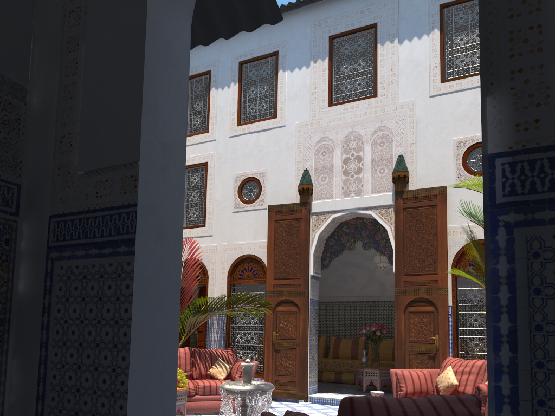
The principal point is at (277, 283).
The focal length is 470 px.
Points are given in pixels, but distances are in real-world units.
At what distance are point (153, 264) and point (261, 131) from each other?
19.4 ft

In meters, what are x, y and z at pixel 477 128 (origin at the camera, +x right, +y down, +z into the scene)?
(2.21, -1.71, 5.25)

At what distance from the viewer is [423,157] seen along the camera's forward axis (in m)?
5.50

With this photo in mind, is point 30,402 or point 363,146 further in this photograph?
point 363,146

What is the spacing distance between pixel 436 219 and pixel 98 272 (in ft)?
15.4

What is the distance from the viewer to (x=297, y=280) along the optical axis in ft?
19.7

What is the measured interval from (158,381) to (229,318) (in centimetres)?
554

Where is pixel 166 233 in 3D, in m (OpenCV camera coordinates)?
(-0.24, -0.11, 1.04)

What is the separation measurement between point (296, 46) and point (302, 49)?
107 millimetres

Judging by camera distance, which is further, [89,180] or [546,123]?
[89,180]

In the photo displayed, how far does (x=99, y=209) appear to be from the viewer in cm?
123

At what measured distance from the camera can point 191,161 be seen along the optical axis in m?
7.07

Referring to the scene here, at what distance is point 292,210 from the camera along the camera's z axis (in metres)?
6.12

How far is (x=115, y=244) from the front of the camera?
1.19 m

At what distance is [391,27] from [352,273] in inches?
149

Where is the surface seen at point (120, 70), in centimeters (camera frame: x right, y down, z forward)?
(-41, -55, 124)

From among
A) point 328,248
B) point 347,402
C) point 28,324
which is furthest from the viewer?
point 328,248

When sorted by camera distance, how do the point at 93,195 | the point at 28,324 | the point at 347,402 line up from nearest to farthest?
the point at 93,195 → the point at 28,324 → the point at 347,402

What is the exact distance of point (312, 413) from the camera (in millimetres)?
5116

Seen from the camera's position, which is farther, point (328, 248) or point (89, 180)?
point (328, 248)

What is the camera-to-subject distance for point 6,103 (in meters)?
1.36

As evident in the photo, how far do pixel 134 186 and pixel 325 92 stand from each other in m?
5.53

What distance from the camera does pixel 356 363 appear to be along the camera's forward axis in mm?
7277
